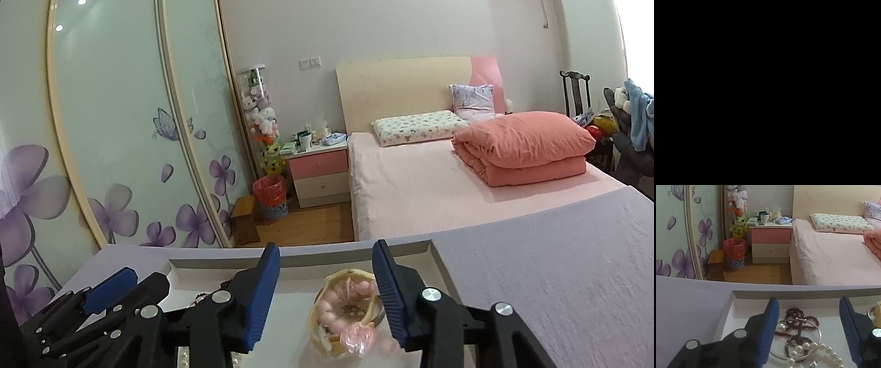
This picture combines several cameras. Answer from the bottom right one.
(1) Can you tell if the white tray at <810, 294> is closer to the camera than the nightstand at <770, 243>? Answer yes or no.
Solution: yes
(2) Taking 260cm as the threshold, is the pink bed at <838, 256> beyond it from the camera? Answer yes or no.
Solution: no
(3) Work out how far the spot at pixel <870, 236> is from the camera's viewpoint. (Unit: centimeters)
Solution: around 123.8cm
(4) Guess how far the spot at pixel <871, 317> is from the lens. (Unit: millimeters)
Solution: around 218mm
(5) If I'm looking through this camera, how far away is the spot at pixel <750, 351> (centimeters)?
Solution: around 7.8cm
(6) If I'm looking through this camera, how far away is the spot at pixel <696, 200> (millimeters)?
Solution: around 1304mm
